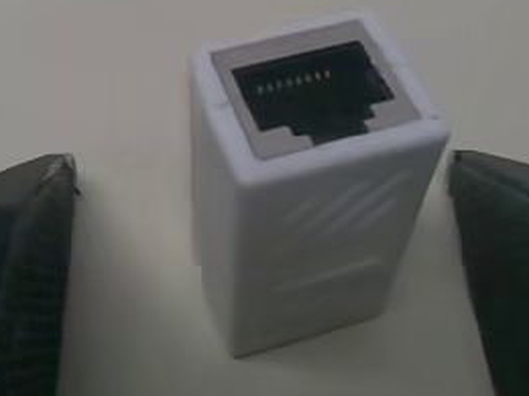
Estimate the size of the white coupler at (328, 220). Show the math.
True span: about 3.5 cm
Opposite edges: (286, 34), (352, 323)
Span in pixels = sqrt((352 - 286)^2 + (323 - 34)^2) = 296 px
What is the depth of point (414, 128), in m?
0.08
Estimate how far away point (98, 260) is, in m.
0.10
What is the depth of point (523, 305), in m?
0.08
